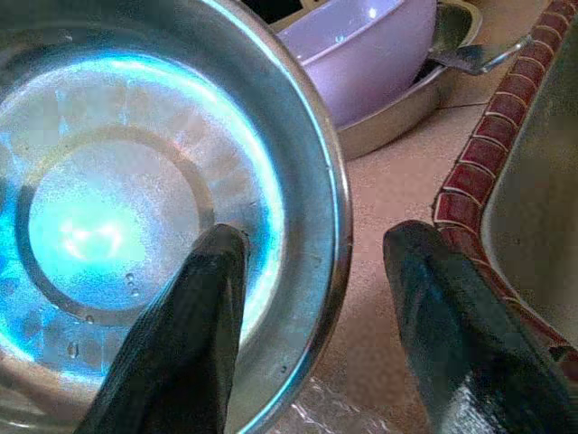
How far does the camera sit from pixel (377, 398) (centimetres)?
~10.7 cm.

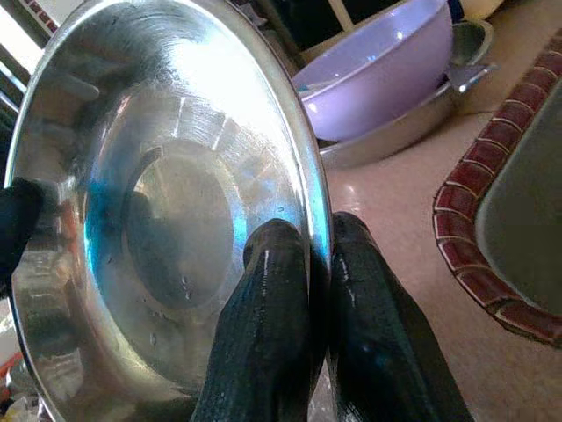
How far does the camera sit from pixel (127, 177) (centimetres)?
~16.7 cm.

